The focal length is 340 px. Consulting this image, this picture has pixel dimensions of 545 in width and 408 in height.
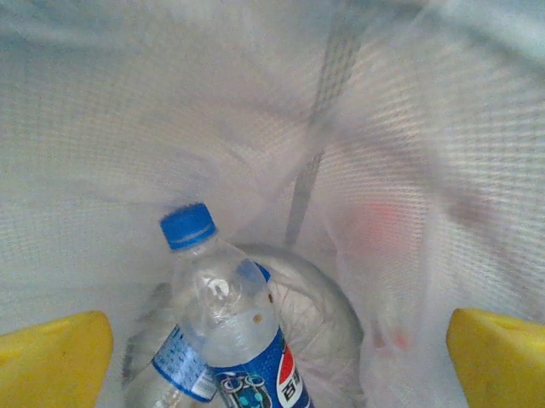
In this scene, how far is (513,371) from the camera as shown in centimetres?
6.9

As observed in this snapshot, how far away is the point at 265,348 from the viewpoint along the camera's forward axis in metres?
0.203

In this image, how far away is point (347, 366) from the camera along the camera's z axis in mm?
308

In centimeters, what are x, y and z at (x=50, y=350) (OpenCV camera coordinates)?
(-4.8, 3.2, 7.1)

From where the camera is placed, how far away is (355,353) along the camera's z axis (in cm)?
31.2

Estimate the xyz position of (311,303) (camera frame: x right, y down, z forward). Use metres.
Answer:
(0.037, 0.097, 0.325)

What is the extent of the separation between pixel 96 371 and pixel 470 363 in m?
0.097

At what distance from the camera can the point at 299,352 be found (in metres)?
0.311

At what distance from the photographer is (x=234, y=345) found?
195mm

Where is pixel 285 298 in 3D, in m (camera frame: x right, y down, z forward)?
(0.012, 0.092, 0.324)

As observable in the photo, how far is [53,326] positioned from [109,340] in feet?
0.058

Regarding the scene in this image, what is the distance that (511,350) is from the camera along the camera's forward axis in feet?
0.229

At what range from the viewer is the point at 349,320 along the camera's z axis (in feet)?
1.052

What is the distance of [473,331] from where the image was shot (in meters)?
0.082

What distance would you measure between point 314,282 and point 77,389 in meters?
0.268
